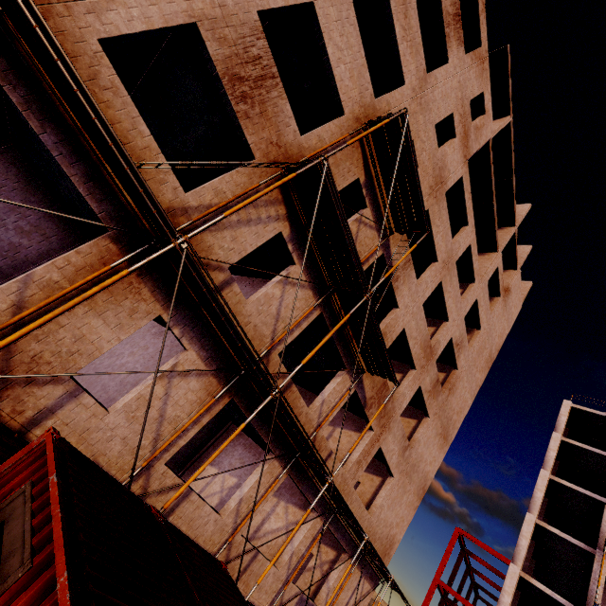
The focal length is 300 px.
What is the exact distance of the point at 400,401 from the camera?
14859 millimetres

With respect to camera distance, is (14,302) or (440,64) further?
(440,64)

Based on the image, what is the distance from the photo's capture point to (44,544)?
8.89ft

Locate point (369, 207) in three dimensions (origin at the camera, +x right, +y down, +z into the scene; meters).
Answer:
(2.50, -3.56, 11.33)

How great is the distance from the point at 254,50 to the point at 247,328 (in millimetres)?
7043

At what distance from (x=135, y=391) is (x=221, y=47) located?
8110mm

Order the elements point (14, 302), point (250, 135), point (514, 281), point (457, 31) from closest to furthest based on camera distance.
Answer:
point (14, 302) < point (250, 135) < point (457, 31) < point (514, 281)

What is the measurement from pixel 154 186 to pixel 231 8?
15.2 feet

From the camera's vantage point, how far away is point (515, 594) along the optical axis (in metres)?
23.4

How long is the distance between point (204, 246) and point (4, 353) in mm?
4143

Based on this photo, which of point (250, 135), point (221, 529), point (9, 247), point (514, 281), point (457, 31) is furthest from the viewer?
point (514, 281)

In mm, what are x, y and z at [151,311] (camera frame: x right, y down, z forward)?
(-3370, 201, 6762)

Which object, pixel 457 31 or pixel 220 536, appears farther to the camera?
pixel 457 31

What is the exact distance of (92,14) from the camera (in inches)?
214

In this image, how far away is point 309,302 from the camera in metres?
9.91

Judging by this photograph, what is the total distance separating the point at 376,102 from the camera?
10.8 meters

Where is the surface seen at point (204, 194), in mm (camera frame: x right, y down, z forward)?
(-2327, -2575, 7195)

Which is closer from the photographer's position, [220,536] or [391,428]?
[220,536]

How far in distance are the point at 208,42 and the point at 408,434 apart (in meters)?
19.1

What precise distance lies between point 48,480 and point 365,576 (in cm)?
1726

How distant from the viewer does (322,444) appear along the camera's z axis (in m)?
11.3

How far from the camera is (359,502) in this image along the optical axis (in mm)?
13617

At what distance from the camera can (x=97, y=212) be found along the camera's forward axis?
5.86m
